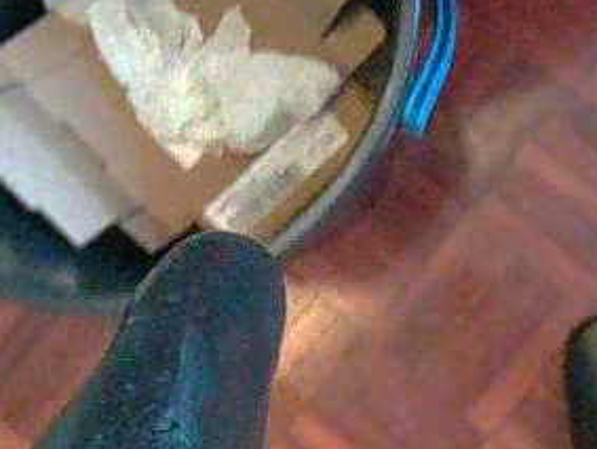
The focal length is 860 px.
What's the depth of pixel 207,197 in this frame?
551 millimeters.

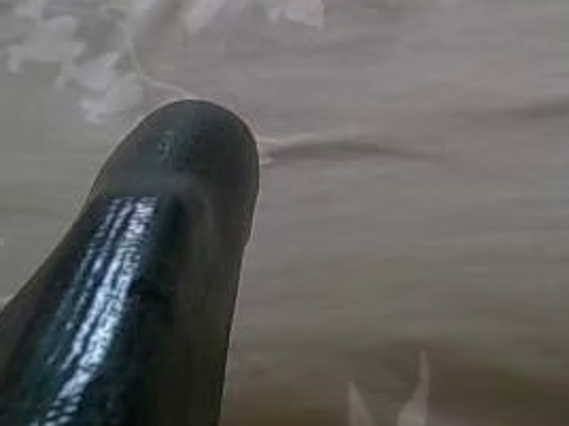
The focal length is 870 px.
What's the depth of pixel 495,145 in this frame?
341 millimeters.

